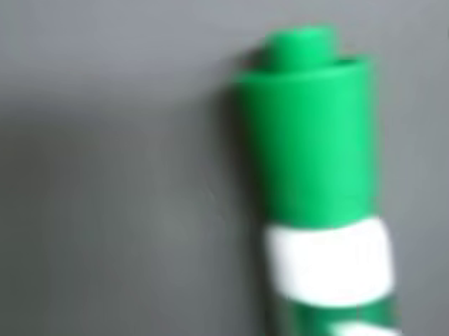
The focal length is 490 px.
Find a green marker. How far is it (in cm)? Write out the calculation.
Position in the image: (308, 98)
Edges: (270, 257), (389, 245)
Apparent size = sqrt((389 - 270)**2 + (257 - 245)**2) = 120 px
Physical size ~ 2.0 cm
Depth = focal length * physical size / apparent size = 490 * 2.0 / 120 = 8.2 cm
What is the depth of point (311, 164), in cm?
8.0
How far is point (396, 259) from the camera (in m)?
0.100
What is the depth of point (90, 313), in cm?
10.9
